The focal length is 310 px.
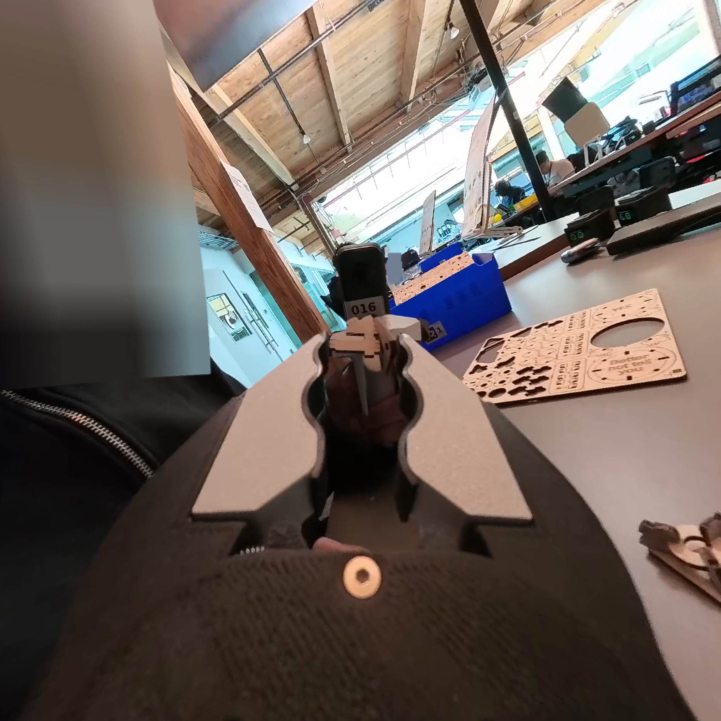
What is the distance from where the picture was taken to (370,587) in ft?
0.17

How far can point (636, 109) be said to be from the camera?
456.1cm

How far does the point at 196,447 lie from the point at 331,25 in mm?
4621

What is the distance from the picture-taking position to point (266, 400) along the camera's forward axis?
92mm

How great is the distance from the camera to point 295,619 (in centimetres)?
4.5

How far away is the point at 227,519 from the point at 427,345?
1.740 ft

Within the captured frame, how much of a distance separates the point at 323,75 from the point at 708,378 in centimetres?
523.1

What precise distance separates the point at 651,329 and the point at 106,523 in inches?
17.43

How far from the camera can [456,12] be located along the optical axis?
418.6 cm

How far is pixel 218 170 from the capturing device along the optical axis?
5.930 feet

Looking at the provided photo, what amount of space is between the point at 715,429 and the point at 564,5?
26.286 ft

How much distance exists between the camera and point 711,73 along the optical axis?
2031 millimetres

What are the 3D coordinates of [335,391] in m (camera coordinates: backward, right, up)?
(-0.260, -0.021, -0.027)

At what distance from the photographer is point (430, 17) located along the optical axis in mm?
3953

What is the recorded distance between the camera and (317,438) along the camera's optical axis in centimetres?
7.9

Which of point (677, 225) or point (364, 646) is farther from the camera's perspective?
point (677, 225)

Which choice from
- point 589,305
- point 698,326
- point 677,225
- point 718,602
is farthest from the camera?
point 677,225

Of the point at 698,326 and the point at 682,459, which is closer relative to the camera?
the point at 682,459

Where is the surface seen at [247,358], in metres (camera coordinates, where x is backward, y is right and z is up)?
(-4.918, -1.764, 0.014)

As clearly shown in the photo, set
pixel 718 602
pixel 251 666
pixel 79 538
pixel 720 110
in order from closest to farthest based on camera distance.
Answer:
pixel 251 666 → pixel 718 602 → pixel 79 538 → pixel 720 110

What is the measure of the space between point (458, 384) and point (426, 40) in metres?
6.12

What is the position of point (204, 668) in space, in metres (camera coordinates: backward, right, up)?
(-0.041, -0.020, -0.041)

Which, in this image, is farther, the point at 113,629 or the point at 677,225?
the point at 677,225
